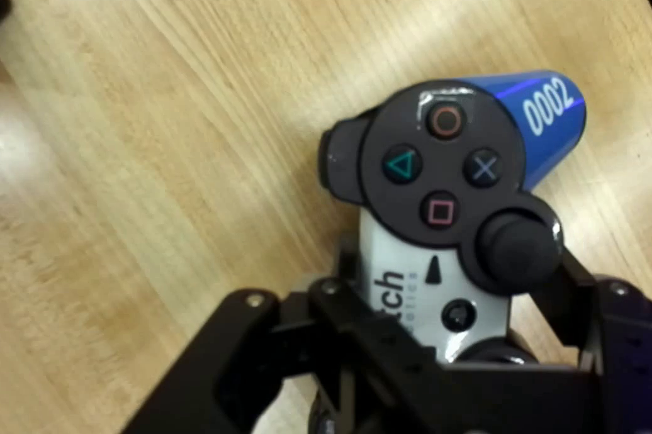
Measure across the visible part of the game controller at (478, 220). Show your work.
Physical span ≈ 7.2 cm
Endpoints: (432, 80), (509, 311)
Span in the image = √((509 - 432)² + (311 - 80)²) = 243 px
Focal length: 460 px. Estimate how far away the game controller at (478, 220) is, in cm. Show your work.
Depth = focal length × physical span / span in the image = 460 × 7.2 / 243 = 13.6 cm
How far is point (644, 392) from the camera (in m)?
0.079
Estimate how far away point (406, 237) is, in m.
0.133
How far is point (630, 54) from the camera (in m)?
0.194
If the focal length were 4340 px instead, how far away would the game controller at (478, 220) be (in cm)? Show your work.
Depth = focal length × physical span / span in the image = 4340 × 7.2 / 243 = 128.6 cm
